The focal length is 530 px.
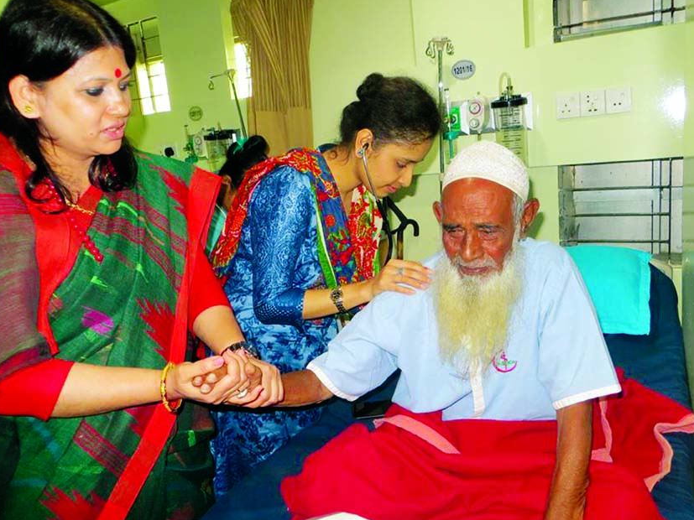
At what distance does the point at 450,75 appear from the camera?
284 cm

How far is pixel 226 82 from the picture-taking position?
4.06 metres

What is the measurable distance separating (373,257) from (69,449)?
1.14 m

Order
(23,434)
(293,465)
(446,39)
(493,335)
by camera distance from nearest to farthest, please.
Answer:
1. (23,434)
2. (493,335)
3. (293,465)
4. (446,39)

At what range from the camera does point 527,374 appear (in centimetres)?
129

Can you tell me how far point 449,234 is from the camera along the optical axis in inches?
52.9

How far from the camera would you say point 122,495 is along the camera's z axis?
118 cm

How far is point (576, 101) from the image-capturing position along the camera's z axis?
2553 millimetres

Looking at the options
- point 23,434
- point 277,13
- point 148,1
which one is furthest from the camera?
point 148,1

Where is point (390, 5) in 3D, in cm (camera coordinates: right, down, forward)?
(25, -147, 302)

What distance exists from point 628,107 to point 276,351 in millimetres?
2022

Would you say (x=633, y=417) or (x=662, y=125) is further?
(x=662, y=125)

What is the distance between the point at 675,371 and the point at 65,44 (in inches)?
82.1

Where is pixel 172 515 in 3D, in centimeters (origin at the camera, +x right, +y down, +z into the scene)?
(-43, 62, 130)

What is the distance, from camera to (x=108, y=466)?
1.17 m

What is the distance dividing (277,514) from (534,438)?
25.7 inches

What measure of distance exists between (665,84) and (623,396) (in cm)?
159

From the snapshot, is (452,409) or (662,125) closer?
(452,409)

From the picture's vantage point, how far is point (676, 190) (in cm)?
251

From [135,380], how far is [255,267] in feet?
1.79

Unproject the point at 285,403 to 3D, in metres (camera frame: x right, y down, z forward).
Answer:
(-0.15, 0.36, 1.32)

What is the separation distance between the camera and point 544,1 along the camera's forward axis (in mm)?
2600

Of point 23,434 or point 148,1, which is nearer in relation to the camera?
point 23,434
